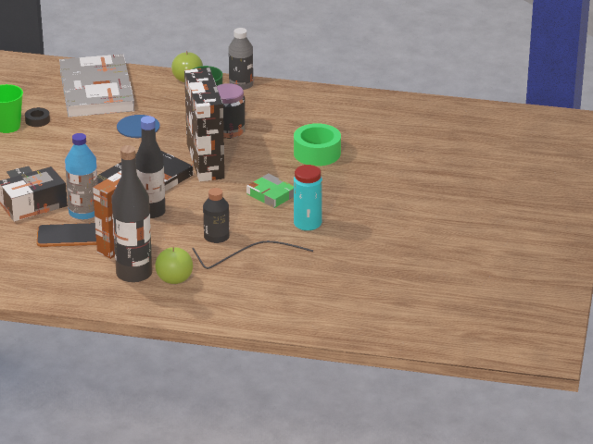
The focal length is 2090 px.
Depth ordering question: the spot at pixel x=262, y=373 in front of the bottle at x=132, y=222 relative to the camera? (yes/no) No.
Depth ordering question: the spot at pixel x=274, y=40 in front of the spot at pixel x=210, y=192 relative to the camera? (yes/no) No.
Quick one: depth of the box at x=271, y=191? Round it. 4.6 meters.
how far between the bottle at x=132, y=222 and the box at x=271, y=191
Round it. 0.4 meters.
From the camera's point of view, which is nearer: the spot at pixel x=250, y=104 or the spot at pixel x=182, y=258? The spot at pixel x=182, y=258.
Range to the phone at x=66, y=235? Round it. 4.5 meters.
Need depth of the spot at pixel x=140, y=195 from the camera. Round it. 4.2 meters.
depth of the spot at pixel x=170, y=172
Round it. 4.6 meters.
